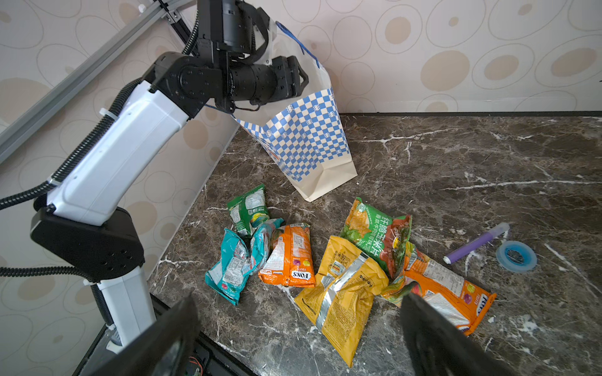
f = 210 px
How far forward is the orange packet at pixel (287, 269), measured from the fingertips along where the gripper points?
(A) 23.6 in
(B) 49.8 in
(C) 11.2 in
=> C
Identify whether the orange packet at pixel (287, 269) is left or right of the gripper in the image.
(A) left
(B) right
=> A
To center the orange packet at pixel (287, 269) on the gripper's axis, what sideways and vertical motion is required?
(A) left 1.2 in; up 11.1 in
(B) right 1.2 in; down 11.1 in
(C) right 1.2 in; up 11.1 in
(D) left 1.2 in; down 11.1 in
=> D
